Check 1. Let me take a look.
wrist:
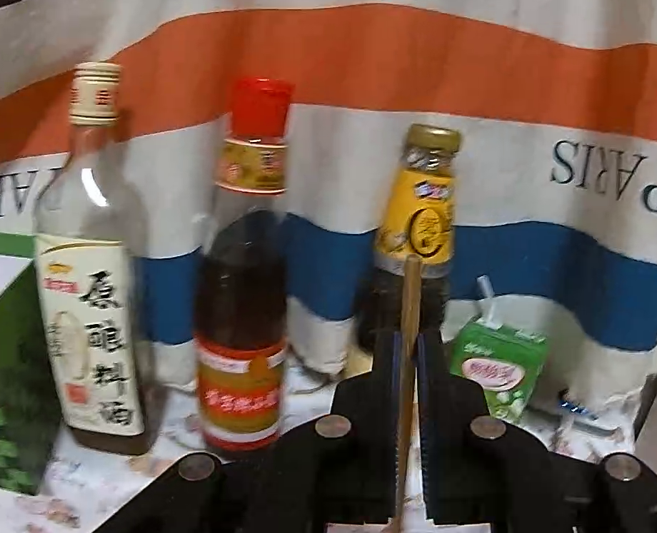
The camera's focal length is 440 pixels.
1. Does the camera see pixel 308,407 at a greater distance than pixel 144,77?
yep
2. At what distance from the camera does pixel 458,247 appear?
12.1 in
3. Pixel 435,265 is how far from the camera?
10.2 in
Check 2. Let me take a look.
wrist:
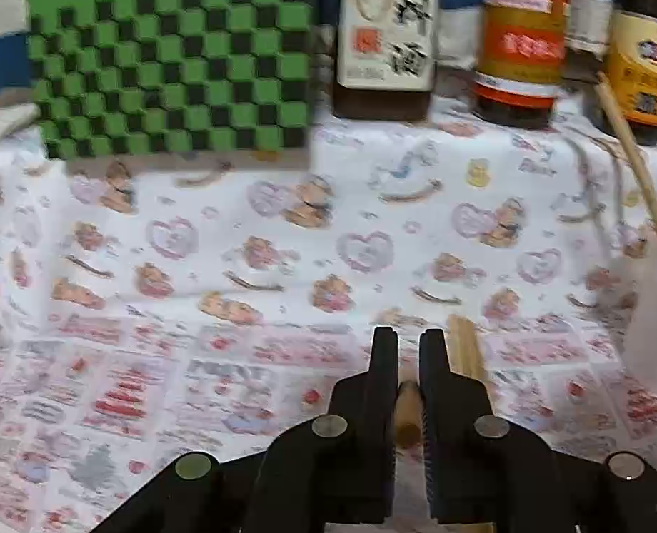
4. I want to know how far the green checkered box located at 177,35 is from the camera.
7.7 in
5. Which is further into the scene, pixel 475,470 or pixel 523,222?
pixel 523,222
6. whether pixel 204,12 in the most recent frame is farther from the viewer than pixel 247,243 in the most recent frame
nope
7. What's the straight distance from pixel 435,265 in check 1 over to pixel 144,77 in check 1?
8.3 in
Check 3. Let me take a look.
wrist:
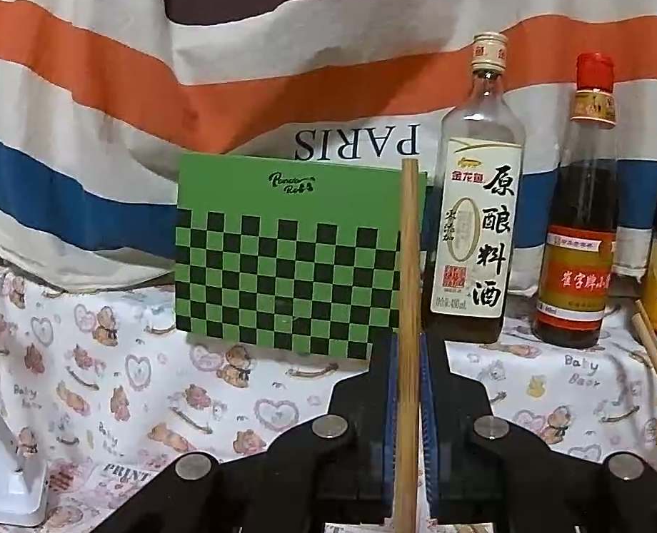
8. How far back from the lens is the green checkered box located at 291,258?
11.6 in
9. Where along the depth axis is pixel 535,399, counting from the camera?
12.2 in
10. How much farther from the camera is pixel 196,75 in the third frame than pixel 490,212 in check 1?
2.2 in
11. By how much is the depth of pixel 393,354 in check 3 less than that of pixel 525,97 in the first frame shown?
6.2 in
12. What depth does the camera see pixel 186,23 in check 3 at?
14.0 in
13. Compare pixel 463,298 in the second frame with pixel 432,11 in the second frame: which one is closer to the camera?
pixel 432,11 in the second frame
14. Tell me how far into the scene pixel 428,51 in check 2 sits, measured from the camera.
9.8 in
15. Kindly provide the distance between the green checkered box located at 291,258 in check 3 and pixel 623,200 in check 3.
11.9 in
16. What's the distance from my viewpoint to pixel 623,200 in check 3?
13.1 in
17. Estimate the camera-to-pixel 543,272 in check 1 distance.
12.8 in
